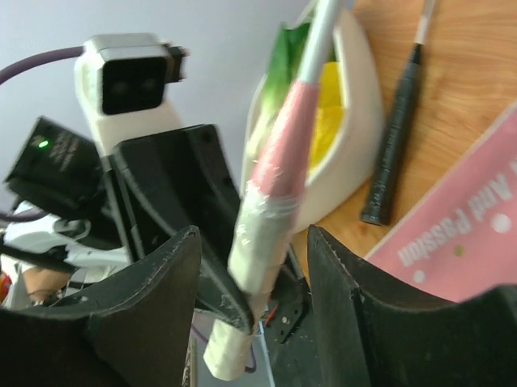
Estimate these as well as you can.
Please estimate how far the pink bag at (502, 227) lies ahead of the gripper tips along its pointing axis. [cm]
About 4.0 cm

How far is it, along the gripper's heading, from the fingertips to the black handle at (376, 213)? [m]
About 0.128 m

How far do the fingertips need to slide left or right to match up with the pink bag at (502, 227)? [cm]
Right 16.2 cm

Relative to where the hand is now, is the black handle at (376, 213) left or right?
Right

